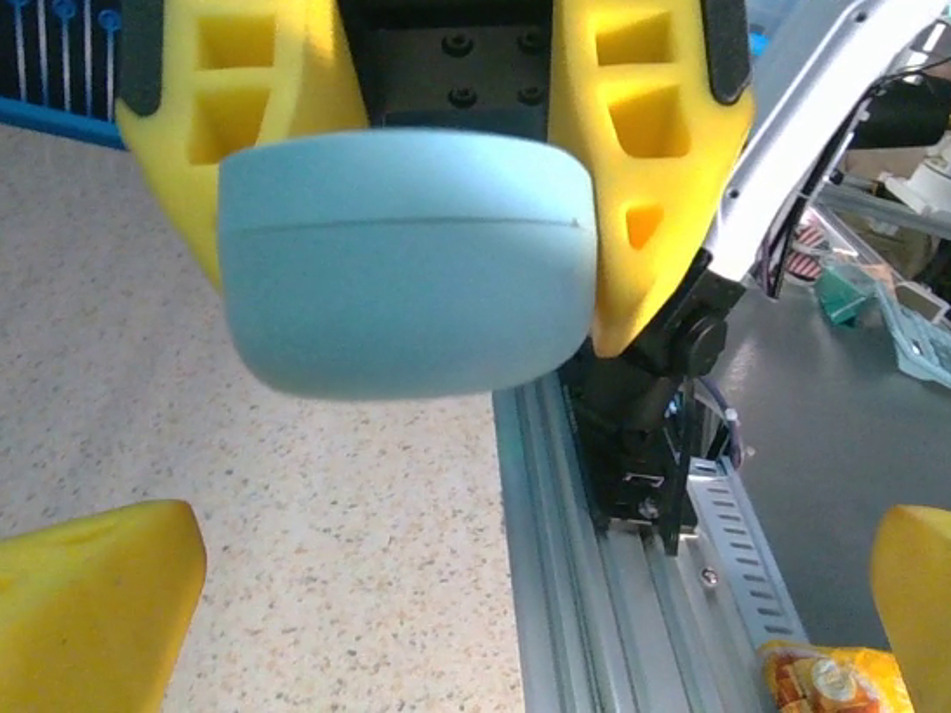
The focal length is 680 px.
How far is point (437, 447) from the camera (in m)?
0.417
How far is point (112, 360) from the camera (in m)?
0.395
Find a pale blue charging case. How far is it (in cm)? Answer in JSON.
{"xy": [399, 261], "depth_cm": 5.9}
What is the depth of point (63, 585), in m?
0.067
